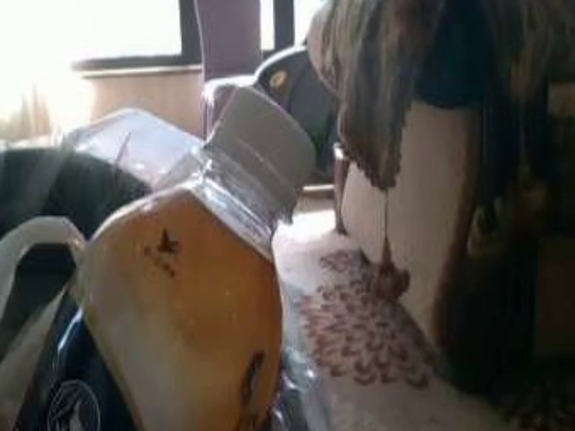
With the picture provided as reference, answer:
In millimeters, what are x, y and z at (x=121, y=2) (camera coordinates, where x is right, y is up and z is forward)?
(-1037, 986, 3495)

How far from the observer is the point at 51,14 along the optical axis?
3185 mm

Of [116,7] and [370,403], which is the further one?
[116,7]

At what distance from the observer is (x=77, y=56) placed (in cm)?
348.6

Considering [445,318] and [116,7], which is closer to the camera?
[445,318]

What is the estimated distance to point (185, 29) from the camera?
11.681 ft

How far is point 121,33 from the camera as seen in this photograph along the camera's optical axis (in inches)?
138.80

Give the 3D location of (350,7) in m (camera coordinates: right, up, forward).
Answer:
(0.142, 0.353, 1.303)

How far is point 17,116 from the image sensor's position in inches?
127.57

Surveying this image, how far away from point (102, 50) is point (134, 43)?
20.2 centimetres

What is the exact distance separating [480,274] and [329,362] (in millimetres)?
368

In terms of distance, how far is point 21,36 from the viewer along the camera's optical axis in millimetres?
3189

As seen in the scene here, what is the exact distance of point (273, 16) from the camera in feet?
11.82

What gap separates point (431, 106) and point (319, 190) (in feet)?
5.07

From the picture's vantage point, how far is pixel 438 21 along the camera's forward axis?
3.193ft

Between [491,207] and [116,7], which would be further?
[116,7]

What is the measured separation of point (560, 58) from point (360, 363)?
86.4cm
